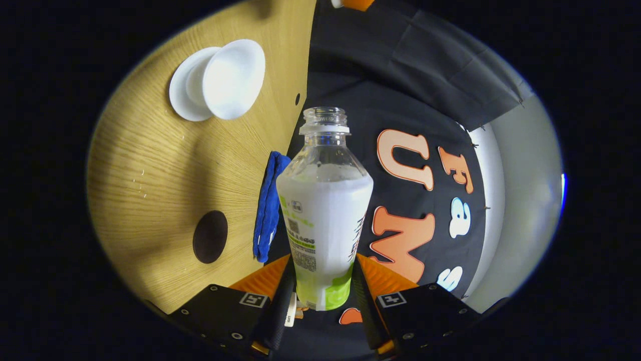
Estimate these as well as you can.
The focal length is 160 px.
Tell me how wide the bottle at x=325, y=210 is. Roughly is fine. 5 centimeters
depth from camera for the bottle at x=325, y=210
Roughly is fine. 8 centimeters
